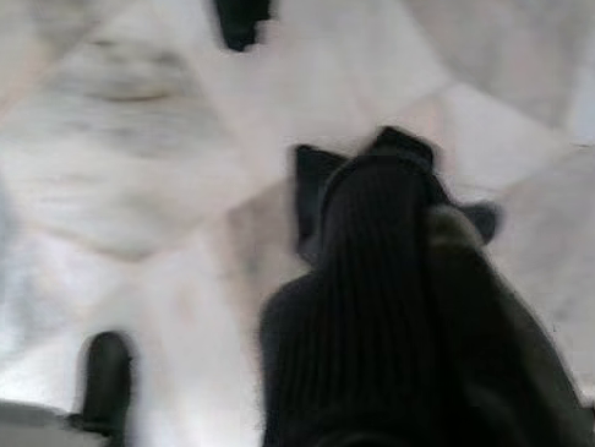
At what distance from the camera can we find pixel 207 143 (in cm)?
66.9

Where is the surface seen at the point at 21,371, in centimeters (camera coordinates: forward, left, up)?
(64.7, 35.3, -19.0)

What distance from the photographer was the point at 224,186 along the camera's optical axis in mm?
660

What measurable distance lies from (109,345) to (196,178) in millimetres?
236

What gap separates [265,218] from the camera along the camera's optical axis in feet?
2.136

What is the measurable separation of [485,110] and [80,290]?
585 millimetres

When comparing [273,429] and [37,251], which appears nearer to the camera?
[273,429]

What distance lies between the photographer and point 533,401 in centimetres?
9.6

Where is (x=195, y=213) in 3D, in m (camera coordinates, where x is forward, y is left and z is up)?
(0.657, 0.133, 0.013)

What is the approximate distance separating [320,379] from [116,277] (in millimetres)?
600

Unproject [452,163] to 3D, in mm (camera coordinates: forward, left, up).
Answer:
(648, -205, 79)

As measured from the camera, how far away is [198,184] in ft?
2.173

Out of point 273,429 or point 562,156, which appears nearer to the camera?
point 273,429

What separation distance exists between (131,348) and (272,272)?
20.2 cm

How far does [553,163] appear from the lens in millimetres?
640

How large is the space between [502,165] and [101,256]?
0.540 metres

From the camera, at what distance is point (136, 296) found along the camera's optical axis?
2.129 ft

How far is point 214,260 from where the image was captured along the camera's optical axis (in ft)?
2.125

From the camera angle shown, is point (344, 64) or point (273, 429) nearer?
point (273, 429)

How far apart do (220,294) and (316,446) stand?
1.833ft

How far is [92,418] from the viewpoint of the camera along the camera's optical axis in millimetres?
575
